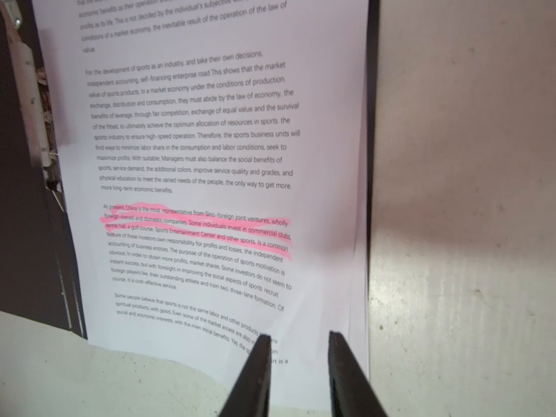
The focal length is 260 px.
[request] Is the point at (143,232) nearer to the point the photo was taken from than the point at (430,332)?
(A) No (B) Yes
[reply] A
[request] Taking depth into account, what's the distance between the point at (436,234) and the point at (192,54)?
(A) 15.7 cm (B) 7.3 cm
[reply] A
[request] Of the point at (394,416) and the point at (436,234), is the latter farther from the camera?
(A) Yes (B) No
[reply] B
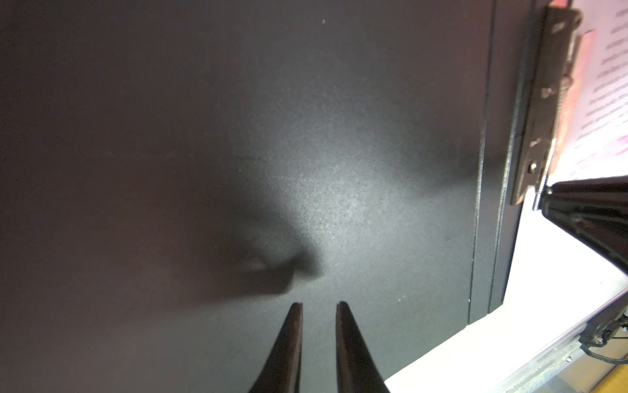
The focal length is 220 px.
[request] Is the point at (498,126) nearer to the point the photo was taken from than the point at (75,342)?
(A) Yes (B) No
[reply] B
[request] Taking depth into account, what's the distance between the point at (230,291) and the point at (227,379)?
(A) 1.3 cm (B) 2.6 cm (C) 5.2 cm
[reply] C
[request] Of the point at (82,349) and the point at (227,379), is the latter farther from the camera?
(A) Yes (B) No
[reply] A
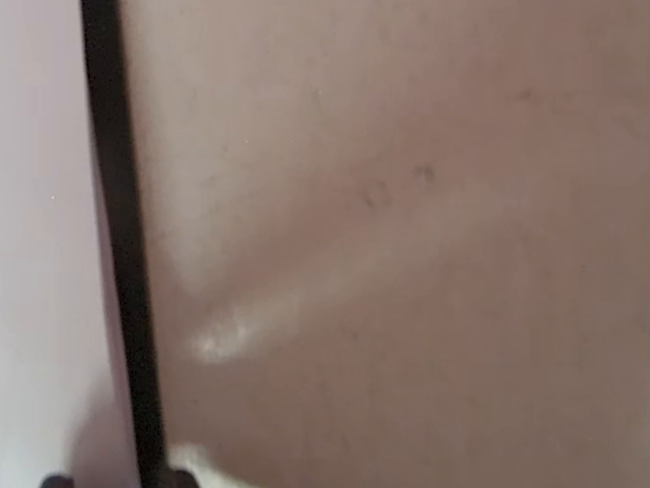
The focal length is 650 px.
[request] Taking depth into account, what's the distance between the point at (73,34) and the point at (303,159)?
(A) 3.6 cm (B) 1.4 cm (C) 2.2 cm (D) 5.7 cm
[reply] A
